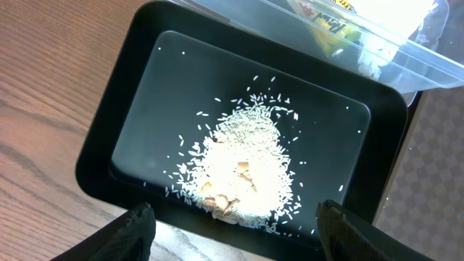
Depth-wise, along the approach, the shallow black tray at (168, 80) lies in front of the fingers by 6.8 inches.
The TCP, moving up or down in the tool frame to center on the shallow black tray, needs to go 0.4 inches up.
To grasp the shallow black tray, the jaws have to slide left.
